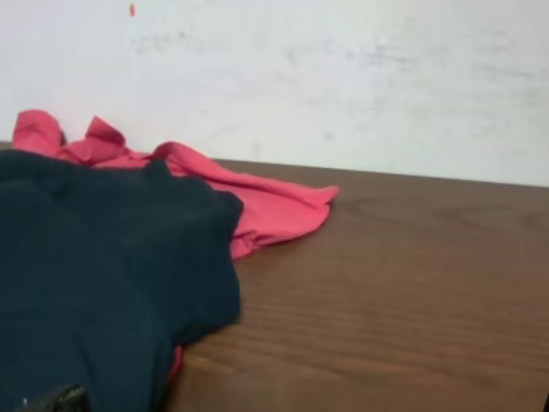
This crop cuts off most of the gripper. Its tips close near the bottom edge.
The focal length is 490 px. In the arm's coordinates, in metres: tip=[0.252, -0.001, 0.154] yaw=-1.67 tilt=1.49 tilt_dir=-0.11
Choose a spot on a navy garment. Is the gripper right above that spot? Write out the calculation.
Navy garment: pixel (37, 269)
Where the gripper would land: below the image
Error right in the image ≈ -0.157 m
Error up in the image ≈ 0.171 m
Image right, in the arm's axes = (cos(yaw), sin(yaw)) = (cos(-1.67), sin(-1.67)) = (-0.099, -0.995)
Image up, in the arm's axes = (-sin(yaw), cos(yaw)) = (0.995, -0.099)
Move = error right · image right + error up · image up = -0.157 · (-0.099, -0.995) + 0.171 · (0.995, -0.099) = (0.186, 0.139) m
New position = tip + move = (0.252, -0.001) + (0.186, 0.139) = (0.438, 0.138) m
Length of the move = √(0.186² + 0.139²) = 0.232 m
Lined up (within 0.02 m)? 0.232 ≥ 0.02, so no
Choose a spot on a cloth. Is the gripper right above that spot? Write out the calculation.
Cloth: pixel (284, 206)
Where the gripper would land: below the image
Error right in the image ≈ -0.020 m
Error up in the image ≈ 0.388 m
Image right, in the arm's axes = (cos(yaw), sin(yaw)) = (cos(-1.67), sin(-1.67)) = (-0.099, -0.995)
Image up, in the arm's axes = (-sin(yaw), cos(yaw)) = (0.995, -0.099)
Move = error right · image right + error up · image up = -0.020 · (-0.099, -0.995) + 0.388 · (0.995, -0.099) = (0.388, -0.019) m
New position = tip + move = (0.252, -0.001) + (0.388, -0.019) = (0.640, -0.020) m
Length of the move = √(0.388² + (-0.019)²) = 0.388 m
Lined up (within 0.02 m)? 0.388 ≥ 0.02, so no
